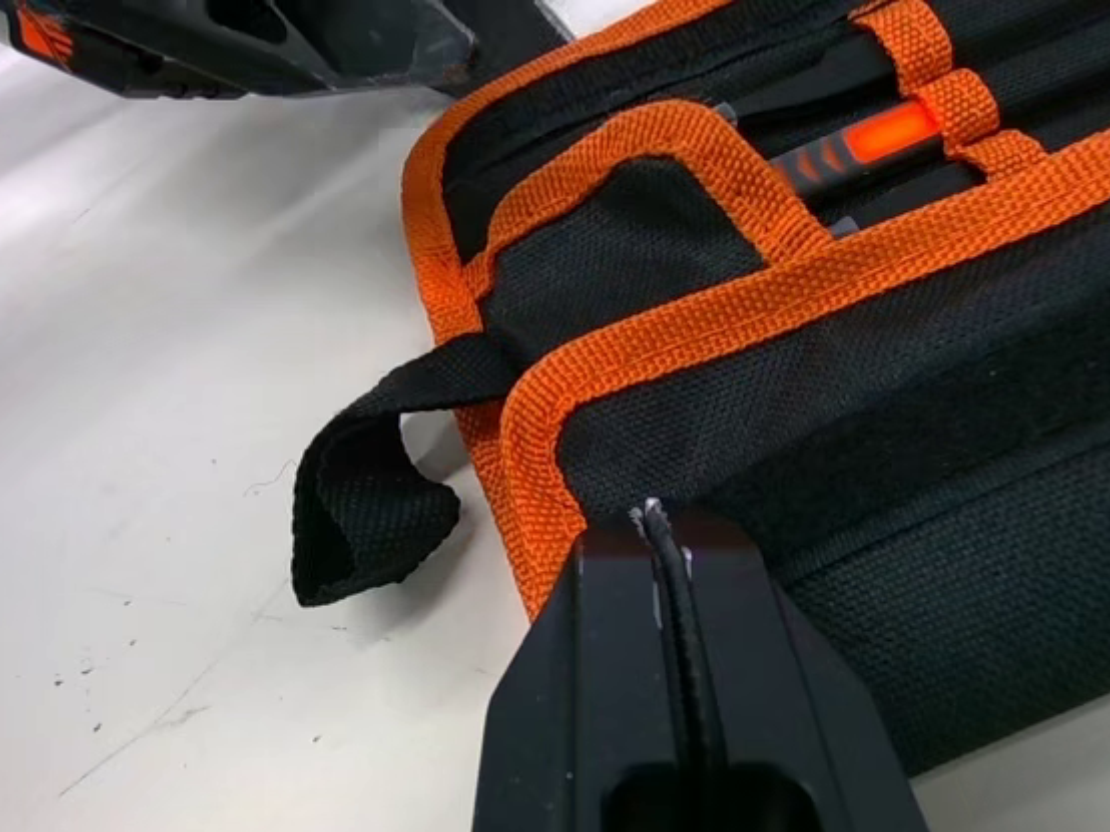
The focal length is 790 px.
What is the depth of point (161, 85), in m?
0.15
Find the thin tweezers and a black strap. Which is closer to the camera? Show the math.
Thin tweezers: at (664, 552), depth ≈ 8.8 cm
Black strap: at (363, 514), depth ≈ 11.3 cm
Depths: 8.8 < 11.3
Closer to the camera: thin tweezers
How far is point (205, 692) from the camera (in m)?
0.12
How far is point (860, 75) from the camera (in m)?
0.14
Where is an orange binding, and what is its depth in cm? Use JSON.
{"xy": [732, 333], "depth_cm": 11.2}
